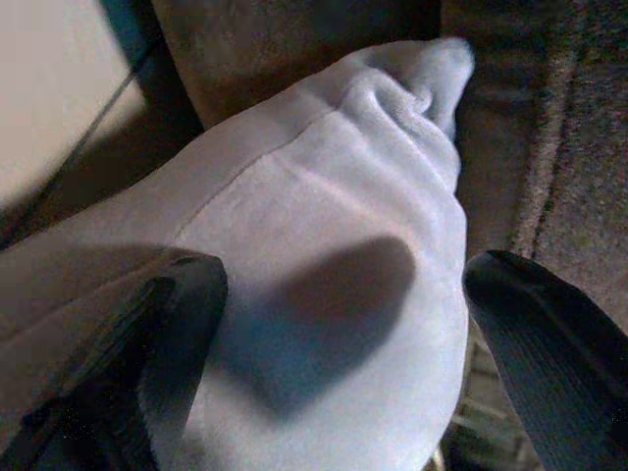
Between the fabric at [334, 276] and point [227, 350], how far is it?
3.4 cm

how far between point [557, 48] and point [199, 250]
11.1 cm

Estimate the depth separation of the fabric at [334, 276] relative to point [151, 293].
3.4 cm

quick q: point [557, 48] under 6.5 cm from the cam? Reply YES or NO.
NO

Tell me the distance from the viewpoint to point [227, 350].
9.9 cm

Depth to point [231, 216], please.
11.3 cm

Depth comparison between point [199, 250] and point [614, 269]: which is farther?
point [614, 269]

